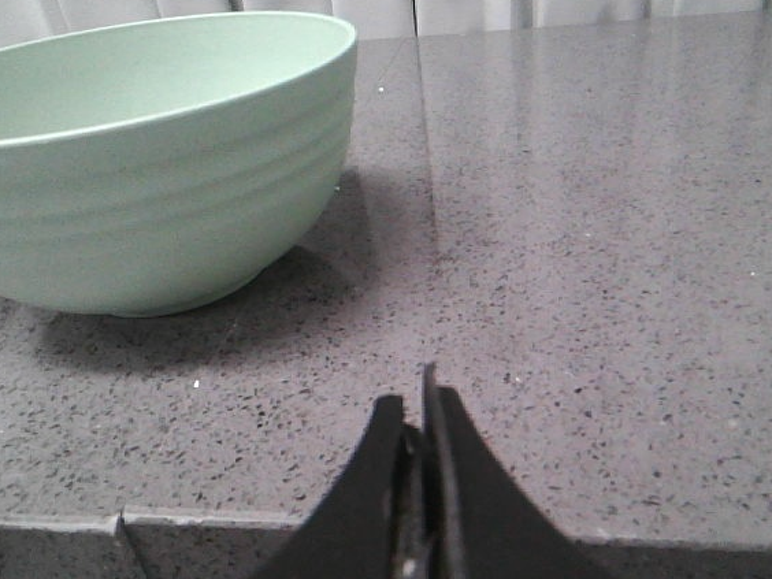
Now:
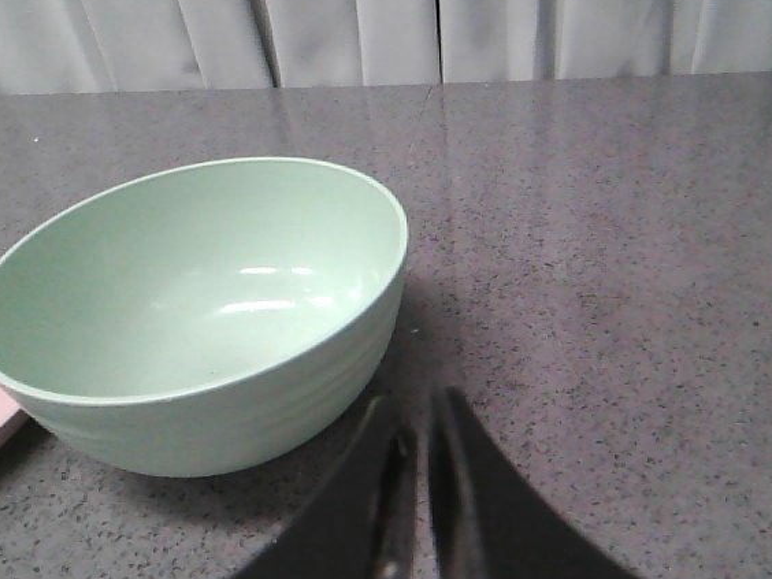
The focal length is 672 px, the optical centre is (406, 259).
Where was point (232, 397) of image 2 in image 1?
[127, 150]
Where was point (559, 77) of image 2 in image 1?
[537, 25]
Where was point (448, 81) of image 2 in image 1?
[423, 33]
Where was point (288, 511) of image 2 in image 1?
[218, 357]
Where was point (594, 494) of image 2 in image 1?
[580, 323]
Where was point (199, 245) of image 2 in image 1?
[133, 115]
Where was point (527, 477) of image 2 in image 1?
[501, 313]
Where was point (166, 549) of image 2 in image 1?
[66, 397]
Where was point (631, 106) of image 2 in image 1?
[613, 39]
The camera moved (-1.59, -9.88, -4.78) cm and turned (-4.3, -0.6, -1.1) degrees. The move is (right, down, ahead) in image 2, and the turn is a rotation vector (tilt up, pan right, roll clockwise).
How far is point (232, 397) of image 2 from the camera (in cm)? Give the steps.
In image 1: (127, 150)
Lens distortion: small
With the camera's turn undone = (127, 150) rotated by (4.3, 0.6, 1.1) degrees = (134, 93)
Shift in y = 93 - 397 = -304 px
Pixels from centre = 93 - 259 = -166 px
Depth = (focal length * move down - pixels from centre * move ahead) / shift = (672 * (-9.88) - (-166) * (-4.78)) / (-304) = (-6639.36 - 793.48) / (-304) = -7432.84 / (-304) = 24.5 cm
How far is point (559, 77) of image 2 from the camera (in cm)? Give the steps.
In image 1: (537, 25)
Lens distortion: small
With the camera's turn undone = (537, 25) rotated by (4.3, 0.6, 1.1) degrees = (553, -31)
Shift in y = -31 - 77 = -108 px
Pixels from centre = -31 - 259 = -290 px
Depth = (focal length * move down - pixels from centre * move ahead) / shift = (672 * (-9.88) - (-290) * (-4.78)) / (-108) = (-6639.36 - 1386.2) / (-108) = -8025.56 / (-108) = 74.3 cm
